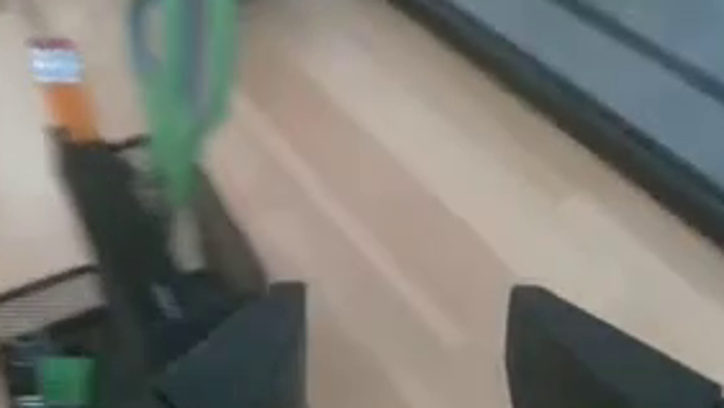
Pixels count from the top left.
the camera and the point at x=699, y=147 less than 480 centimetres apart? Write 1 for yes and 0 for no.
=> 1
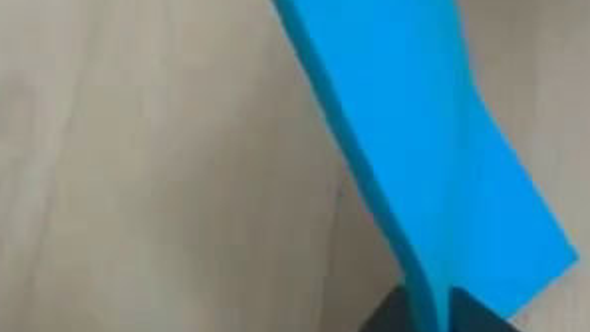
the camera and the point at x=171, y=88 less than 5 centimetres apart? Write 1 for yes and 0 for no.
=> 0
